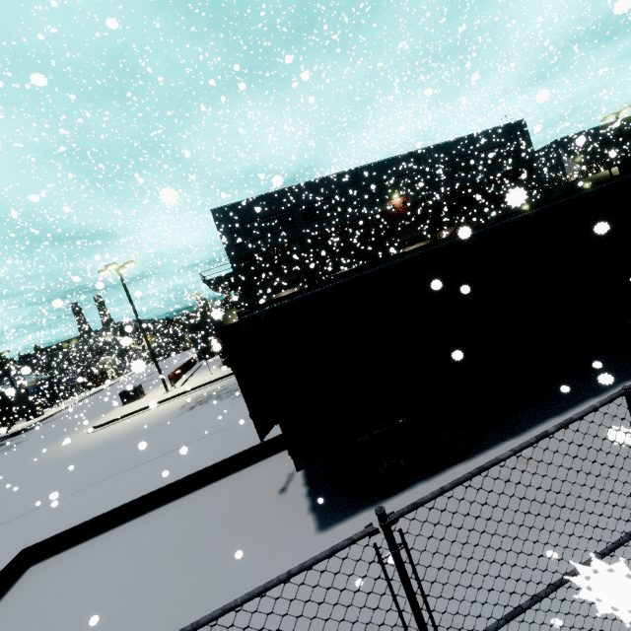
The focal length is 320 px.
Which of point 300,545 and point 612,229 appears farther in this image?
point 612,229

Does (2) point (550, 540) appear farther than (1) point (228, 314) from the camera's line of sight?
No

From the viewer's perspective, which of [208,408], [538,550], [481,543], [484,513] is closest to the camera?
[538,550]

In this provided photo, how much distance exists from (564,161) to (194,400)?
257 feet

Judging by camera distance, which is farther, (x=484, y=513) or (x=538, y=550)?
(x=484, y=513)

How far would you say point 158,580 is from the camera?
5641 millimetres

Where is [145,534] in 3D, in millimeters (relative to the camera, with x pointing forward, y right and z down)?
(7191, -3877, 5000)

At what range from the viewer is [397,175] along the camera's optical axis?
122 ft

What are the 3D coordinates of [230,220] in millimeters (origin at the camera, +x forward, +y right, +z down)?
(33219, -8979, -10018)

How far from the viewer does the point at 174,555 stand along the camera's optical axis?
6.14 metres

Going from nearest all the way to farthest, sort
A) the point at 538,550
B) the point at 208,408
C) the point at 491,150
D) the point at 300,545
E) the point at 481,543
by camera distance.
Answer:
the point at 538,550
the point at 481,543
the point at 300,545
the point at 208,408
the point at 491,150

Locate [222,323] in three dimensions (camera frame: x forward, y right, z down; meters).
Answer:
(40.78, -12.04, 1.08)

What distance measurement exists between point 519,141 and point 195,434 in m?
49.6

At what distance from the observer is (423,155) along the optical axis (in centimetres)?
3772

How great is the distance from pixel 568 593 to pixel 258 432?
5.17 m

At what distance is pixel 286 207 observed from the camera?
34.4 m

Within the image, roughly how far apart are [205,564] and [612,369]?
9.29 meters

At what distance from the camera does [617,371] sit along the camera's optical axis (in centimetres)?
690

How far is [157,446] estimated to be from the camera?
12.7 meters

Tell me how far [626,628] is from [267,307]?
5.09 m

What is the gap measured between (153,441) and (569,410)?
569 inches

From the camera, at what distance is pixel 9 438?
32938 millimetres

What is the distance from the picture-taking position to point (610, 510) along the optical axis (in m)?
3.76
